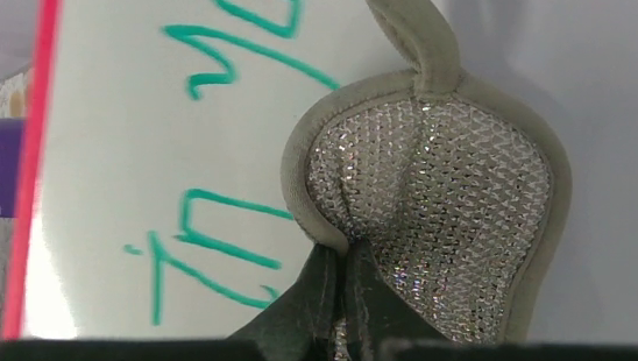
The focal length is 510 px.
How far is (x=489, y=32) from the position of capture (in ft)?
0.498

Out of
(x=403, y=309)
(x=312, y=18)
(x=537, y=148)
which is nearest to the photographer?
(x=403, y=309)

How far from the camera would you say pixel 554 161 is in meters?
0.126

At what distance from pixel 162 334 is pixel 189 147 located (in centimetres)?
5.9

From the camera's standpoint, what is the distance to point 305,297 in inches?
3.89

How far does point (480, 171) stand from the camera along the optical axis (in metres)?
0.125

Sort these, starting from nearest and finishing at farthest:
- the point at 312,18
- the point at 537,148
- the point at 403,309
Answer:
1. the point at 403,309
2. the point at 537,148
3. the point at 312,18

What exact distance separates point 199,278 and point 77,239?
3.9cm

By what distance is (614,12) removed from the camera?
0.476ft

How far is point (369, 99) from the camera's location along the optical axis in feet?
0.415

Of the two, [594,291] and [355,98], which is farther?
[594,291]

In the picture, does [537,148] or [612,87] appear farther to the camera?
[612,87]

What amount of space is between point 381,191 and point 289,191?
0.078 ft

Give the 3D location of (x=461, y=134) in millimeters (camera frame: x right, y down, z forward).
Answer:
(35, -11, 123)

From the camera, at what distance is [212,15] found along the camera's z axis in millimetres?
152

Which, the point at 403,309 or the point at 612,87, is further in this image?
the point at 612,87

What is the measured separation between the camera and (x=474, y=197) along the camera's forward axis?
5.00 inches

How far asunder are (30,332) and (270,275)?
7.9 centimetres

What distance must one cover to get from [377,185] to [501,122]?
0.113 ft

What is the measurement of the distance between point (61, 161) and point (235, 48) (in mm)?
64

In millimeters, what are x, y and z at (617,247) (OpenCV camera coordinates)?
(95, 21, 155)

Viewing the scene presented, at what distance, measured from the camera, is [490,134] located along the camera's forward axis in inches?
4.85

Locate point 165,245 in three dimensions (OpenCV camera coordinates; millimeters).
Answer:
(-47, 20, 158)
